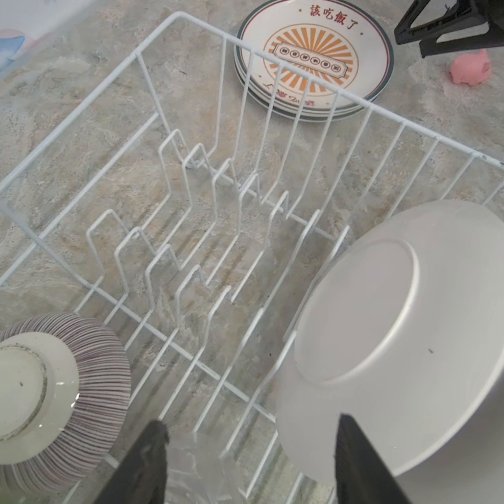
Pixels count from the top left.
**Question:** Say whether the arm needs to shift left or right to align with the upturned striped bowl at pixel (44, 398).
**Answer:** left

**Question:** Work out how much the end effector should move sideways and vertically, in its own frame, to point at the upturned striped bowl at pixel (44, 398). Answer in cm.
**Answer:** left 11.7cm, then down 8.7cm

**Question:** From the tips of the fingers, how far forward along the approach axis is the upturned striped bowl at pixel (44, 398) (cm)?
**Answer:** approx. 8.7cm

